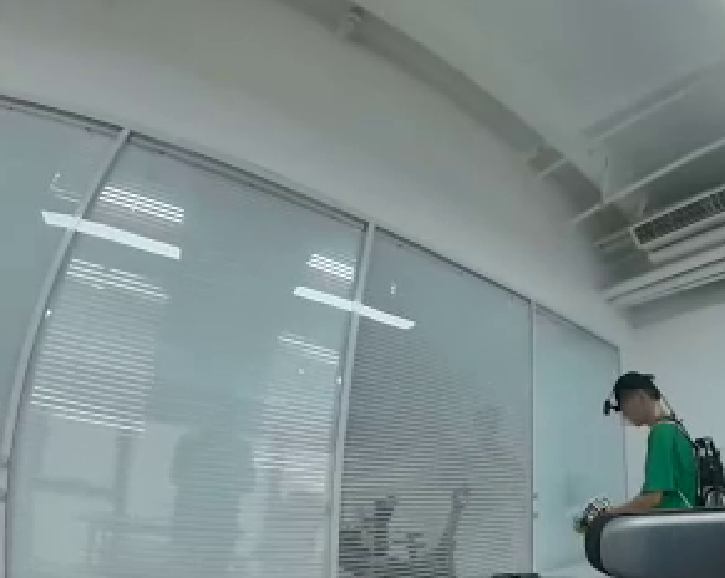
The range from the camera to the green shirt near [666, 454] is 3.9 feet.
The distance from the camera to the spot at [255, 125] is 5.8 feet.
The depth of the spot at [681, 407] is 6.3 feet.
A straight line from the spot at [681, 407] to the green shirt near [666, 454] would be 3.8 feet long.
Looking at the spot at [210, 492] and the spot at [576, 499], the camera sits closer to the spot at [210, 492].
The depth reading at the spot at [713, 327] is 6.4 feet.
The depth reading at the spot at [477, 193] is 7.4 feet.
